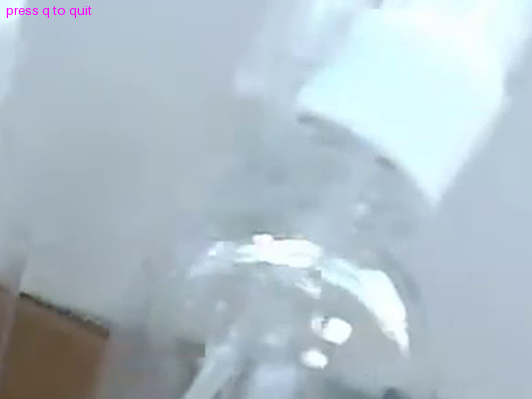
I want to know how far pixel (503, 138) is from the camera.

270 mm.

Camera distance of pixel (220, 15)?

256 mm.

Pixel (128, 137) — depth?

268 mm.

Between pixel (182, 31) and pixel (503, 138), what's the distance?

107 mm.

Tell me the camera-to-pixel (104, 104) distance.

264 mm.

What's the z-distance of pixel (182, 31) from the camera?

257 mm.

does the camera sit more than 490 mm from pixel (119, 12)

No.

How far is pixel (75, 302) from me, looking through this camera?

286 mm.

